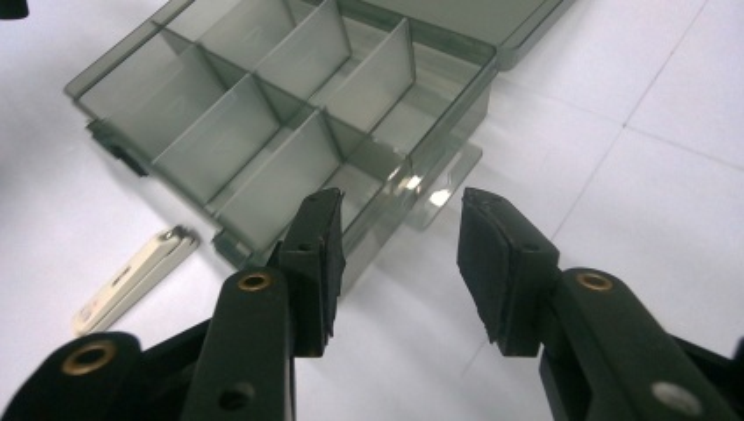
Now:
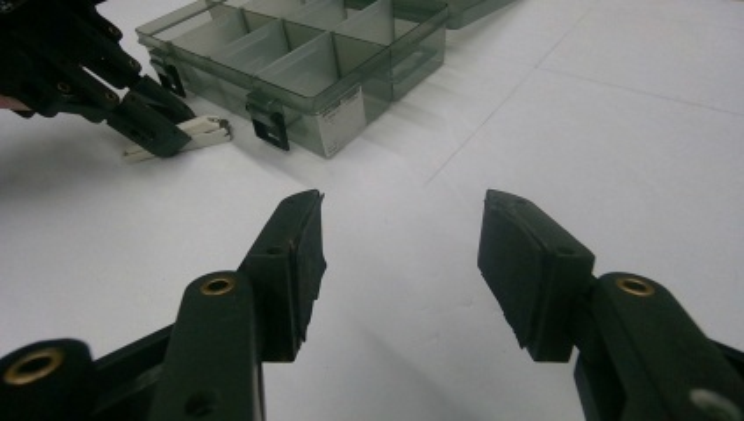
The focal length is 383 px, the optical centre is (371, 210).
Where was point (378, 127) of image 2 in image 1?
[398, 245]
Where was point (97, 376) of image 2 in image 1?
on the gripper
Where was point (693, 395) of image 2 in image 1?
on the gripper
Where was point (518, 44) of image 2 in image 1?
[597, 73]
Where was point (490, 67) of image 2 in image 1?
[555, 123]
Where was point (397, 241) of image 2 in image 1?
out of view
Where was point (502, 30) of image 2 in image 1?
[572, 42]
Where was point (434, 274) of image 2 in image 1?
out of view
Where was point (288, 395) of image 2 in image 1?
out of view
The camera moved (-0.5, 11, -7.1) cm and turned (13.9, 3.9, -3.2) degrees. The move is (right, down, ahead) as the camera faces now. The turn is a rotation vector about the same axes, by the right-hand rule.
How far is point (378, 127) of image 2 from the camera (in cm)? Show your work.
Same point in image 1: (398, 245)
Lens distortion: small
With the camera's turn undone = (398, 245) rotated by (-13.9, -3.9, 3.2) degrees = (368, 343)
Parallax in y = 343 − 127 = 216 px
Pixels from centre = 343 − 210 = 133 px
Depth = (focal length × move down − pixels from centre × move ahead) ÷ parallax = (383 × 11 − 133 × (-7.1)) ÷ 216 = (4213 − (-944.3)) ÷ 216 = 5157.3 ÷ 216 = 23.9 cm
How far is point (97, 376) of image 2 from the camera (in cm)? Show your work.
Same point in image 1: it moves with the camera, so can't triangulate
Depth by eye ≈ 6.0 cm
